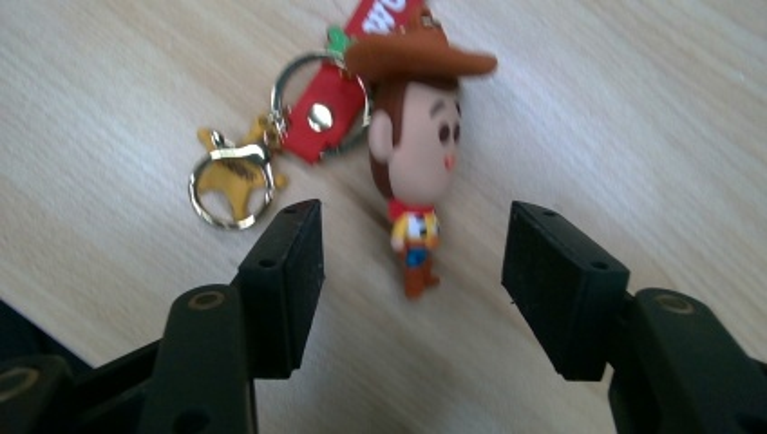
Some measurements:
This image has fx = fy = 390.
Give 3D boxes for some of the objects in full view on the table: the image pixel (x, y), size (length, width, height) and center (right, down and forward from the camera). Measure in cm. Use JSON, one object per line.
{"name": "cowboy doll keychain", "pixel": [413, 71], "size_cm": [8.1, 3.4, 2.8], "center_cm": [1.3, -1.9, 11.0]}

